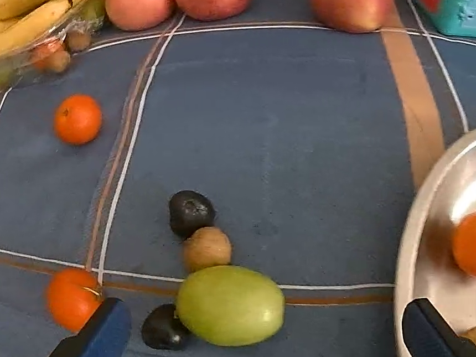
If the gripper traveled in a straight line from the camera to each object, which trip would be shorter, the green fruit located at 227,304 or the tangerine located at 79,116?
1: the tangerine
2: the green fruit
2: the green fruit
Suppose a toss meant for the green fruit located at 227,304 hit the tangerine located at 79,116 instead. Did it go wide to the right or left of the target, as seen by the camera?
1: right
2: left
2: left
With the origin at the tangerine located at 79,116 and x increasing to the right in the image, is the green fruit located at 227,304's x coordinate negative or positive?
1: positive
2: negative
1: positive
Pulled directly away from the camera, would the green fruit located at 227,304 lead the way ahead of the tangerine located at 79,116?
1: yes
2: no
2: no
